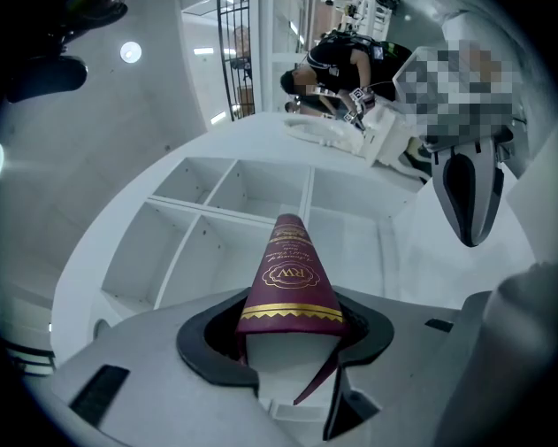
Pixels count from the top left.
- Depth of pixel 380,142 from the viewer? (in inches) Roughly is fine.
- ~31 inches.
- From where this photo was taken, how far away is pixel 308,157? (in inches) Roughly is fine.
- ~37 inches.
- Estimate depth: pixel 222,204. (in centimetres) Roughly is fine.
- ~49 centimetres.
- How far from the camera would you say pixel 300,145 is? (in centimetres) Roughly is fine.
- ~105 centimetres.
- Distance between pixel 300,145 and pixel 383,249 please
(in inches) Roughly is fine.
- ~39 inches.
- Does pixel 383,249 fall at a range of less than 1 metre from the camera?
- Yep.
